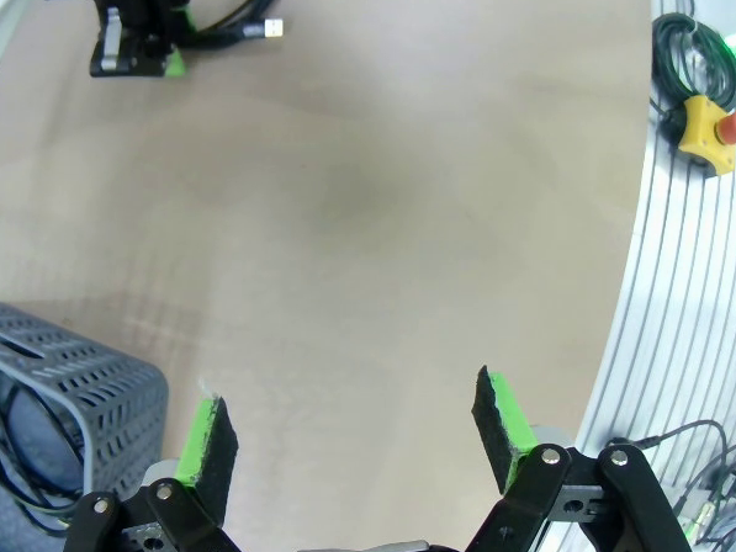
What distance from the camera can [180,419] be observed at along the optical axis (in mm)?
300

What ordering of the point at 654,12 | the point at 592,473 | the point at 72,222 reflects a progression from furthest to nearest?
the point at 654,12, the point at 72,222, the point at 592,473

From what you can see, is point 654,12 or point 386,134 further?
point 654,12

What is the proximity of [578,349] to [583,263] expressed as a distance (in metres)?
0.065

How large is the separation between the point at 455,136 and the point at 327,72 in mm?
104

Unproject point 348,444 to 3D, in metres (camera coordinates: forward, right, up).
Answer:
(0.303, -0.014, -0.120)

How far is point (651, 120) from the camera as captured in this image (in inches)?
18.11

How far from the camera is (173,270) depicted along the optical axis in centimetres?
30.1

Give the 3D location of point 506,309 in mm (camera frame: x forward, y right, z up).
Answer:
(306, 98, -24)

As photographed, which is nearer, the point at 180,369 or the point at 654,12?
the point at 180,369

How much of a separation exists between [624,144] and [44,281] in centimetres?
48.2

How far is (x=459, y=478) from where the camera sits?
305mm

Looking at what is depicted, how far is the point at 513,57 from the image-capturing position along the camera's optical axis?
12.08 inches

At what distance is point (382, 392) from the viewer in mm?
304

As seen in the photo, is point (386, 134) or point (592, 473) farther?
point (386, 134)

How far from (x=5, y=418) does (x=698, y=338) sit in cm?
76.4

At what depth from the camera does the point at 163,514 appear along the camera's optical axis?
8.0 cm

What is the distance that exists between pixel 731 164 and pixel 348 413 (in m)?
0.521

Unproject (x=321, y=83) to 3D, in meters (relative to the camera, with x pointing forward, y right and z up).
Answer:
(0.303, -0.034, 0.140)

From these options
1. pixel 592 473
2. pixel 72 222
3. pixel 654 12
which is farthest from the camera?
pixel 654 12

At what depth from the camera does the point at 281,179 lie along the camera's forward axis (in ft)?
0.993

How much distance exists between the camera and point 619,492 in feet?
0.254

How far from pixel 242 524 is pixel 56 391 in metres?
0.194
